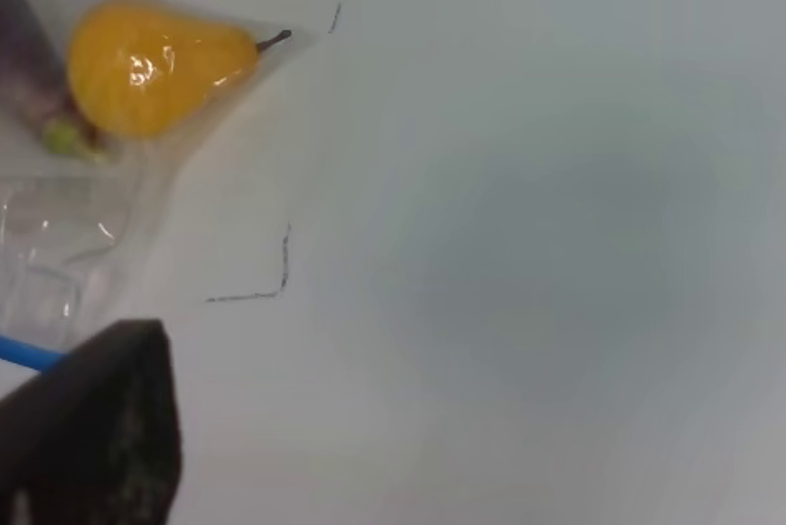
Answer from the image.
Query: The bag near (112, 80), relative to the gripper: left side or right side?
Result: Left.
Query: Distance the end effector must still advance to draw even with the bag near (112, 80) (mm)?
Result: Approximately 380 millimeters.
